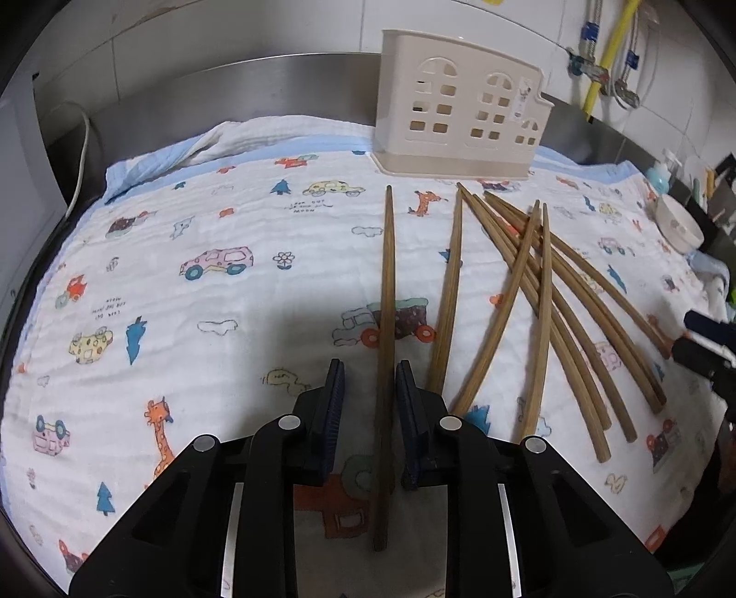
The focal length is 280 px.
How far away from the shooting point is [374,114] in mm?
304

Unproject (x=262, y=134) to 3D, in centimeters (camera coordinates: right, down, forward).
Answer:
(-12.2, -18.4, 26.6)

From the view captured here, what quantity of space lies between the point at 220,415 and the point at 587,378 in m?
0.196

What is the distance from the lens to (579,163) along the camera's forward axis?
0.433 metres

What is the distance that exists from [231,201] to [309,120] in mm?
152

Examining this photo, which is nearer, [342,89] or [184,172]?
[184,172]

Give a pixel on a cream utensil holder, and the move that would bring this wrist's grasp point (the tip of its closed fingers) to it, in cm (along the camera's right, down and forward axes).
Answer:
(460, 120), offset (8.3, -19.7, 8.3)

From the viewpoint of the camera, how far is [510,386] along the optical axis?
127 millimetres

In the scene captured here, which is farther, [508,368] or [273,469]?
[508,368]

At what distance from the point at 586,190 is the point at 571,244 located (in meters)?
0.212

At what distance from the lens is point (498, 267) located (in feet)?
0.597

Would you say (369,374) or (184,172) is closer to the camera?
(369,374)

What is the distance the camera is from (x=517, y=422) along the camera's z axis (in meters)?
0.116

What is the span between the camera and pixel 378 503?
9.1 centimetres

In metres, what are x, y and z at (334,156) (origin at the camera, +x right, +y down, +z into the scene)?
(-0.037, -0.147, 0.268)

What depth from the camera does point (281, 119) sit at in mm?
268

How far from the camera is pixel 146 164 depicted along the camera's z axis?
0.747 ft

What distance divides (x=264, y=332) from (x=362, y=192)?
145 mm

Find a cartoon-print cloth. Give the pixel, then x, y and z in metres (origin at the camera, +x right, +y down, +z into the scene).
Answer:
[207, 299], at (-0.094, 0.001, 0.145)
